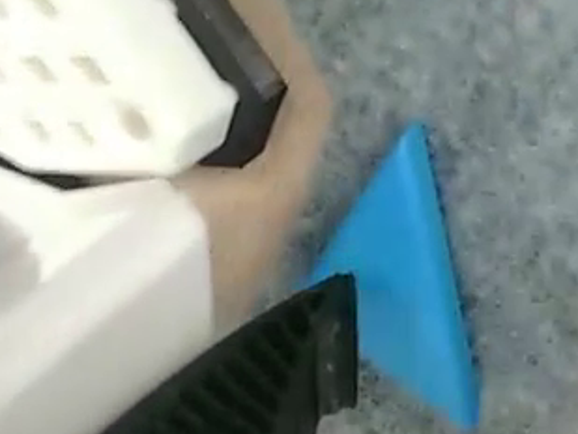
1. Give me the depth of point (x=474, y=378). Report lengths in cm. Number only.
13.3
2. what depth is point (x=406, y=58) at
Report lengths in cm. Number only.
11.5
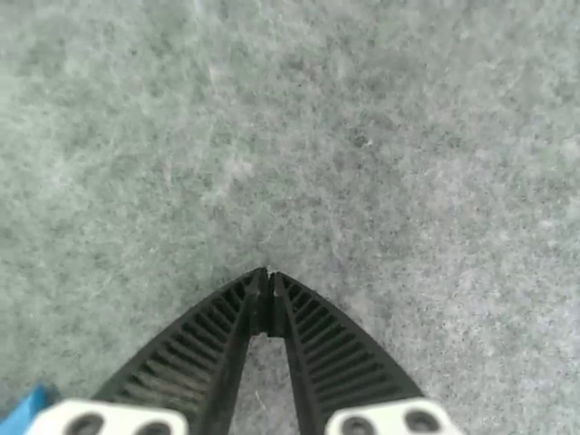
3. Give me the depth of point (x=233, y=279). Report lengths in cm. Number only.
12.6
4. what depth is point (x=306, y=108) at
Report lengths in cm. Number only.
13.2
